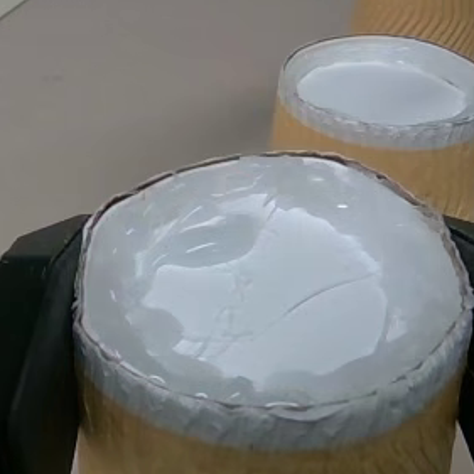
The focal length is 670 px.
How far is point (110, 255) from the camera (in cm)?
8.7
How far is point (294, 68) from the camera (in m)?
0.175
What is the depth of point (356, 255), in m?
0.087
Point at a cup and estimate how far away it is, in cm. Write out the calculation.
Pixel: (275, 302)
Edge pixels: (81, 375), (459, 375)
Size in the image = 459 - 81 = 378 px
Actual size: about 4.4 cm
Depth = focal length * actual size / size in the image = 670 * 4.4 / 378 = 7.8 cm
